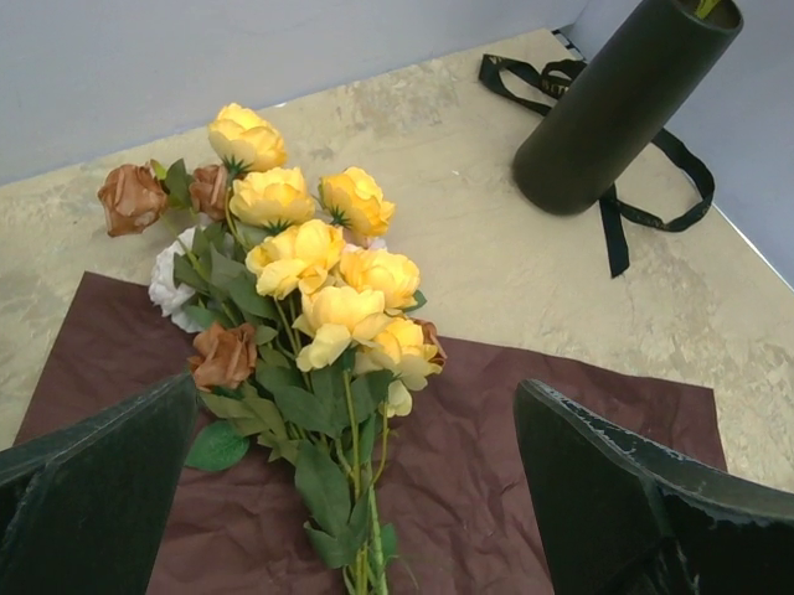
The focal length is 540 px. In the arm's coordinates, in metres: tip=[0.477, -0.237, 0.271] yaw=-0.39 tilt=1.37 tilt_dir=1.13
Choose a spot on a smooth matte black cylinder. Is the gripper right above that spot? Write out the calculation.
Smooth matte black cylinder: pixel (623, 101)
Where the gripper would land: (277, 515)
Offset right in the image ≈ 0.239 m
Offset up in the image ≈ 0.311 m
Image right, in the arm's axes = (cos(yaw), sin(yaw)) = (cos(-0.39), sin(-0.39)) = (0.925, -0.380)
Image up, in the arm's axes = (-sin(yaw), cos(yaw)) = (0.380, 0.925)
Move = offset right · image right + offset up · image up = 0.239 · (0.925, -0.380) + 0.311 · (0.380, 0.925) = (0.339, 0.197) m
Goal = tip + move = (0.477, -0.237) + (0.339, 0.197) = (0.816, -0.040) m
Length of the move = √(0.339² + 0.197²) = 0.392 m
Lined up (within 0.02 m)? 0.392 ≥ 0.02, so no
